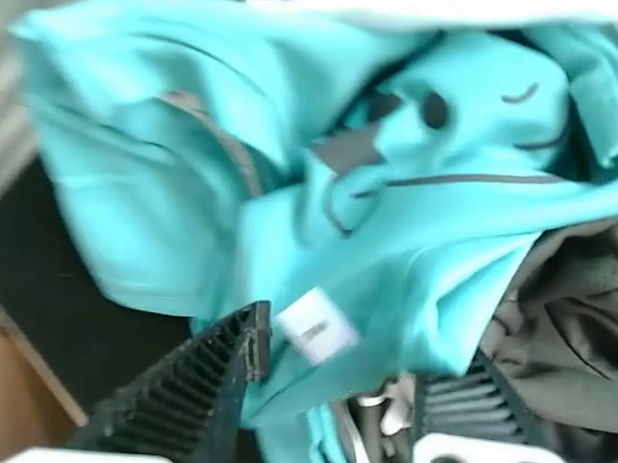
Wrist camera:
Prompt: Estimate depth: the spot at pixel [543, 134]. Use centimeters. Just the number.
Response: 13.5

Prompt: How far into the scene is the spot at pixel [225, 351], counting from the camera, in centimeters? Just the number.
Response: 11.0

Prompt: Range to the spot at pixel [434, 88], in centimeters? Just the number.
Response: 13.8

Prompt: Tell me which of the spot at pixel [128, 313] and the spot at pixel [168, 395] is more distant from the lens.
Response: spot at pixel [128, 313]

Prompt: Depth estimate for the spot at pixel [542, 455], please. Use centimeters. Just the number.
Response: 7.6

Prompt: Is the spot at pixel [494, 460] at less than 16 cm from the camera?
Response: yes

